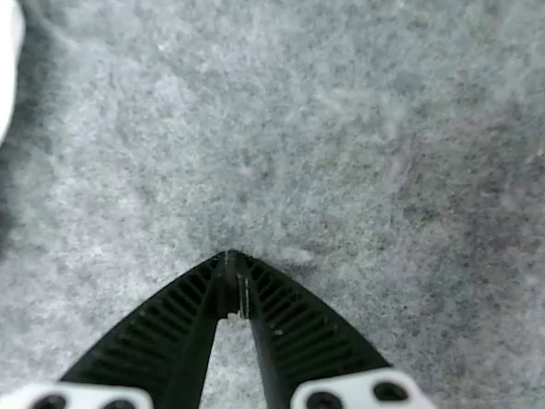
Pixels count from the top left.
Q: I want to know how far point [435, 131] is from the camera. Give it in inches. Tell me briefly.
A: 4.2 inches or so.
Q: For the counter near [356, 116] and point [330, 372], whose distance to the camera is larger? Tell me briefly.
A: The counter near [356, 116] is the more distant one.
Q: camera to point [538, 25] distance pls
Give it in inches. Tell me briefly.
A: The camera is 3.9 inches from point [538, 25].
Q: distance camera point [237, 100]
Give it in inches. Tell me briefly.
A: Somewhere near 4.0 inches.
Q: What's the camera depth reading for point [78, 209]? Give it in inches. Tell me briefly.
A: The depth is 4.3 inches.
Q: camera to point [196, 297] distance pls
Give it in inches. Tell me briefly.
A: 4.1 inches from the camera.
Q: What distance is point [423, 113] from the camera at? Give it in inches. Tell me briefly.
A: I'd say 4.1 inches.
